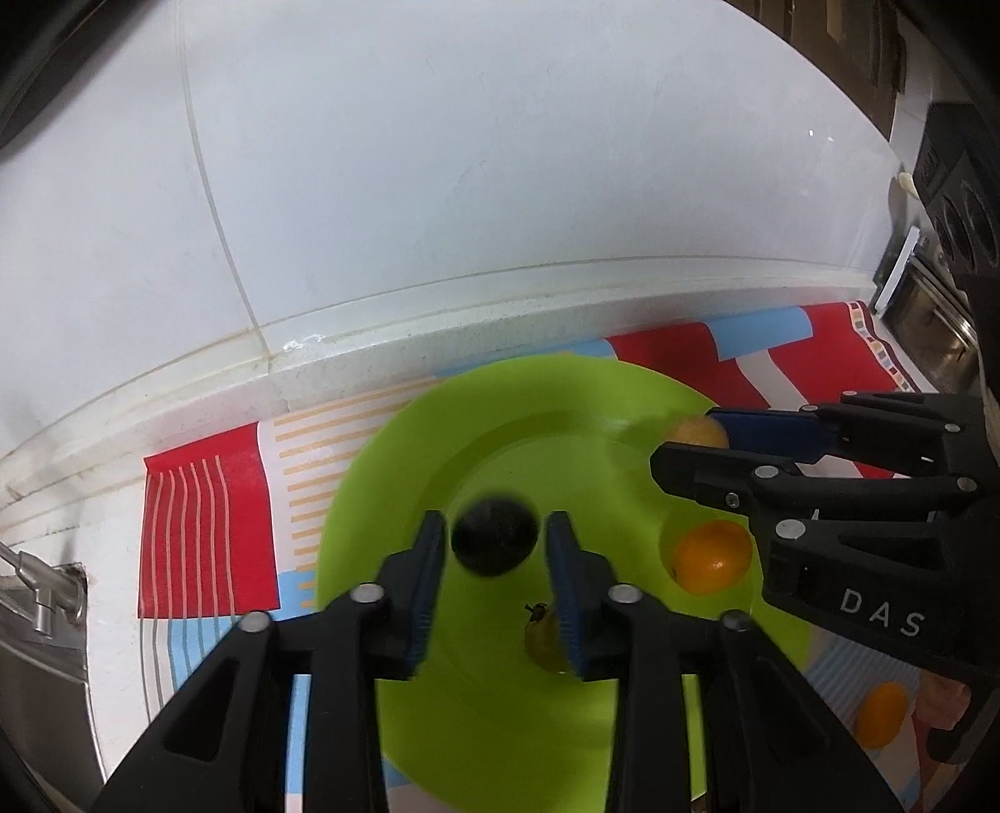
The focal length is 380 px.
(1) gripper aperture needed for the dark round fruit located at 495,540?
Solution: 2.7 cm
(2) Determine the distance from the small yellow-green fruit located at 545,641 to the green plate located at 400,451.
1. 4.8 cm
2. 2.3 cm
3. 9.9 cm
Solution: 3.
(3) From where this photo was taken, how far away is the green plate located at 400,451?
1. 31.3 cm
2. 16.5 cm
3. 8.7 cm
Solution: 2.
